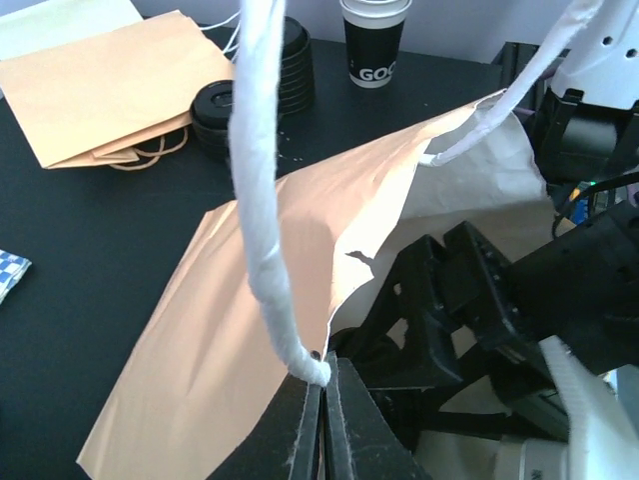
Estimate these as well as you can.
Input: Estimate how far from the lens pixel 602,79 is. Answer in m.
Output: It's about 0.283 m away.
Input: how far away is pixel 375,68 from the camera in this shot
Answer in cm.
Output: That's 53.2 cm.
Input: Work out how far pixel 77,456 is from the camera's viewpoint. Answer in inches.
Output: 12.8 in, roughly.
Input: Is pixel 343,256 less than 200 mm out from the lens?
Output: yes
